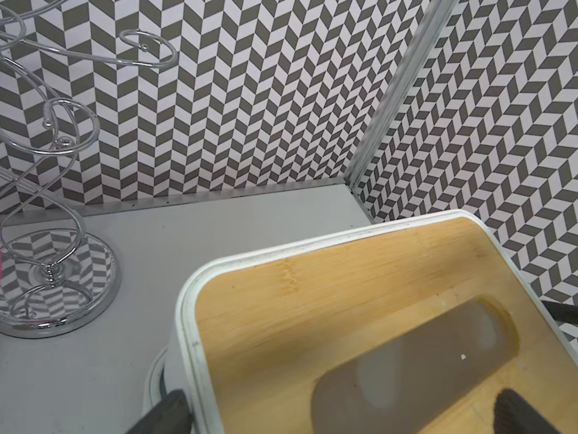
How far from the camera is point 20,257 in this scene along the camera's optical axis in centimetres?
48.6

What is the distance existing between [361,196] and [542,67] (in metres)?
0.456

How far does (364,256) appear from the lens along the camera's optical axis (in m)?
0.157

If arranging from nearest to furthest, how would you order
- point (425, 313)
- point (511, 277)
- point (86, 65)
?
point (425, 313)
point (511, 277)
point (86, 65)

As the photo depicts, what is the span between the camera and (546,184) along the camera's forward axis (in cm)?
51.1

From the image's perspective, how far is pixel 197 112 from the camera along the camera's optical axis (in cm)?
56.6

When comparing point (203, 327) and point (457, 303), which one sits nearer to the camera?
point (203, 327)

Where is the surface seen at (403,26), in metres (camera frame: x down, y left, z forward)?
(-0.334, -0.218, 0.612)

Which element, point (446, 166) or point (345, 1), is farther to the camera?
point (446, 166)

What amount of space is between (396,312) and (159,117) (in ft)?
1.633

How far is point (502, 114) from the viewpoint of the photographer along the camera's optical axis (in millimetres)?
548

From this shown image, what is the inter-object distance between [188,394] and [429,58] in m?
0.705

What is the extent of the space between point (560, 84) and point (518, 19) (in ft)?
0.395

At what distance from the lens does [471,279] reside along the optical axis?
173 mm

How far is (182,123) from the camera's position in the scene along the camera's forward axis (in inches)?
22.41

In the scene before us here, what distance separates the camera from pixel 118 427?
1.376ft

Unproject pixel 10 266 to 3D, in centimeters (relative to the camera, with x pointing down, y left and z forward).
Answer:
(5.7, 35.1, 47.7)

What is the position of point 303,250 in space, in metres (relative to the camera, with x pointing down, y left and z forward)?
(0.013, -0.007, 0.148)

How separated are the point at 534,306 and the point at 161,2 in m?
0.482

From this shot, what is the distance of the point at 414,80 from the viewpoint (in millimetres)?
677

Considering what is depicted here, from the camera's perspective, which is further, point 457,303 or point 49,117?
point 49,117

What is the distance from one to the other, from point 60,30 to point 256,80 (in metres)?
0.262

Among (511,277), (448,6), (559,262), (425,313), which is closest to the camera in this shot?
(425,313)
